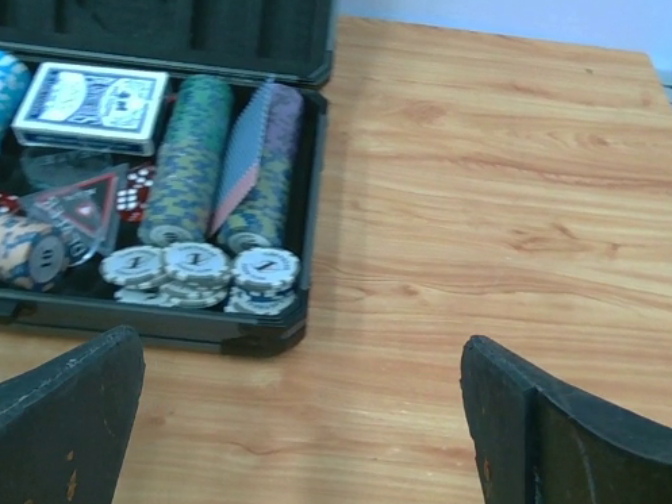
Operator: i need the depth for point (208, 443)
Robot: 31.7 cm or so.
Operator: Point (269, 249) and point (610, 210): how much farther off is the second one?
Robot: by 11.3 cm
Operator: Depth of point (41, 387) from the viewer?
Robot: Its depth is about 10.1 cm.
